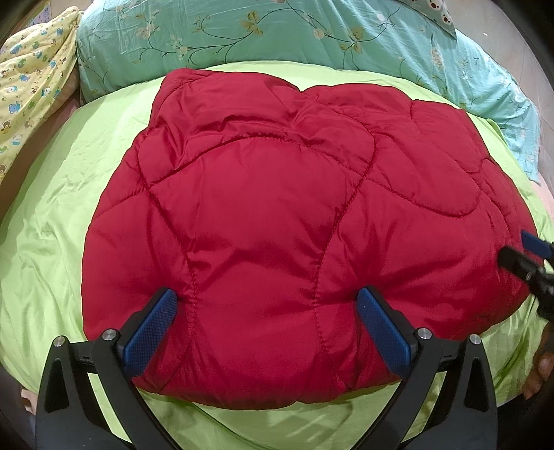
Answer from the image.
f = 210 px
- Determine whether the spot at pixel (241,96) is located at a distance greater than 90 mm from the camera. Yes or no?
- yes
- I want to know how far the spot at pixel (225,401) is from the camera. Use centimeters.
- 8.0 cm
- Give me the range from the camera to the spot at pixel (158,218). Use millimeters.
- 104 mm
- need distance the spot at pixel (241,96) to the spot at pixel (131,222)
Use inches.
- 4.9 in
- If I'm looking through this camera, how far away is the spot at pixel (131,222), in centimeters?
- 10.2 cm
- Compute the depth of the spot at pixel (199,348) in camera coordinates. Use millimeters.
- 84 mm
